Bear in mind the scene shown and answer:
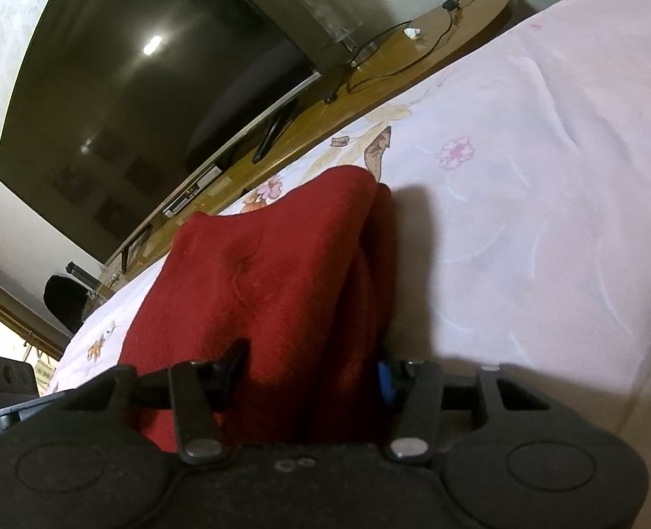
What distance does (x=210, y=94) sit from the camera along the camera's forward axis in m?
0.74

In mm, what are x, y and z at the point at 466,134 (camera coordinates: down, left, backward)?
(-85, -93, -207)

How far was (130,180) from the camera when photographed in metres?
0.95

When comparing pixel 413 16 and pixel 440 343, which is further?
pixel 413 16

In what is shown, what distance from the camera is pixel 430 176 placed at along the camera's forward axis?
8.15 inches

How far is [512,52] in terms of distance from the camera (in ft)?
0.74

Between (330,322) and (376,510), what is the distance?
83mm

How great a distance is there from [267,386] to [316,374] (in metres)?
0.02

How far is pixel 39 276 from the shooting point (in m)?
1.97

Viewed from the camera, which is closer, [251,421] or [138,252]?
[251,421]

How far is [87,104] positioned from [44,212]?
62.7 cm

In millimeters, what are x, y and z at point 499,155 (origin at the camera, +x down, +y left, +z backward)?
(-61, -100, -176)

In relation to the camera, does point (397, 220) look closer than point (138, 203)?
Yes

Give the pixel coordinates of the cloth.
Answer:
(269,275)

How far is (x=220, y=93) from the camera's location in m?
0.74

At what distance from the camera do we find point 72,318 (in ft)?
6.74

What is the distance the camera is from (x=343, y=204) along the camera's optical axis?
15.1cm

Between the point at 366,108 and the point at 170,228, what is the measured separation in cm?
74.2
